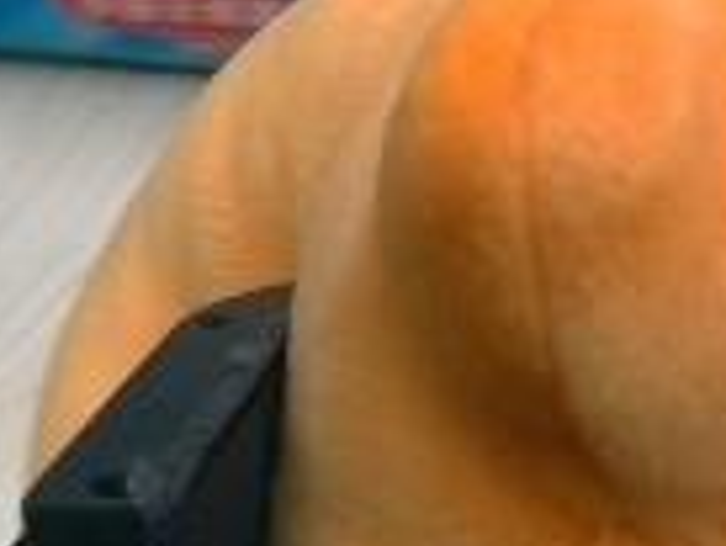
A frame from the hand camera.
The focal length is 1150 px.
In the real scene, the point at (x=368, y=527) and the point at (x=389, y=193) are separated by 0.02 m, point to point.
